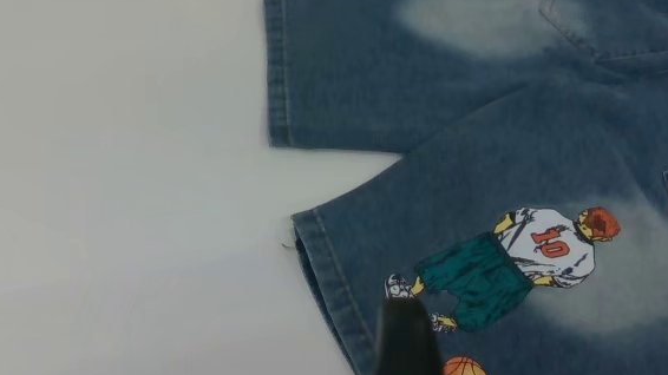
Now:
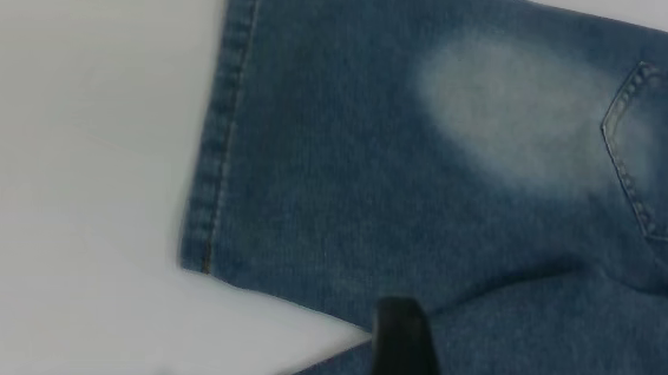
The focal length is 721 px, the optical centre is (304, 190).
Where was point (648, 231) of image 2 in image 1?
[595, 57]
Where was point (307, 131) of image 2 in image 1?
[332, 56]
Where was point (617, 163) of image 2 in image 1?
[558, 26]
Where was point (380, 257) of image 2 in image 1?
[400, 108]
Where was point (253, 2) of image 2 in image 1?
[280, 5]
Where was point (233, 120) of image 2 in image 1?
[284, 66]
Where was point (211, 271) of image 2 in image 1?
[291, 141]
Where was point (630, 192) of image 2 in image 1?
[574, 39]
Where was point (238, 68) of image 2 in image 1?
[281, 40]
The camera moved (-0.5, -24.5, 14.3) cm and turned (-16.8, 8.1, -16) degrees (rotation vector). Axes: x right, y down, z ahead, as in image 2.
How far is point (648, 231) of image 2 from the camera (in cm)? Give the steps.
Match in image 1: (595, 57)
Lens distortion: small
Corrected for the turn = (595, 57) rotated by (16.8, -8.1, 16) degrees = (557, -87)
Shift in y = -87 - 231 = -318 px
Pixels from centre = -87 - 190 = -277 px
Depth = (focal length * move down - pixels from centre * move ahead) / shift = (721 * (-24.5) - (-277) * 14.3) / (-318) = (-17664.5 - (-3961.1)) / (-318) = -13703.4 / (-318) = 43.1 cm
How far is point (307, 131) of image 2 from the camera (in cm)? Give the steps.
Match in image 1: (332, 56)
Lens distortion: small
Corrected for the turn = (332, 56) rotated by (16.8, -8.1, 16) degrees = (299, -180)
Shift in y = -180 - 131 = -311 px
Pixels from centre = -180 - 190 = -370 px
Depth = (focal length * move down - pixels from centre * move ahead) / shift = (721 * (-24.5) - (-370) * 14.3) / (-311) = (-17664.5 - (-5291)) / (-311) = -12373.5 / (-311) = 39.8 cm
